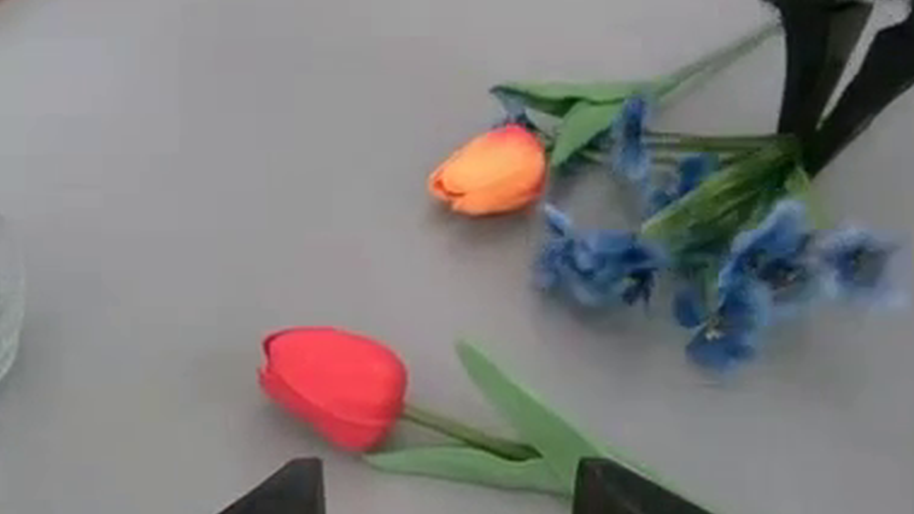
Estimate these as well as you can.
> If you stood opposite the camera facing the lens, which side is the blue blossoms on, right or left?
left
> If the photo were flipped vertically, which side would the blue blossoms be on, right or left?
right
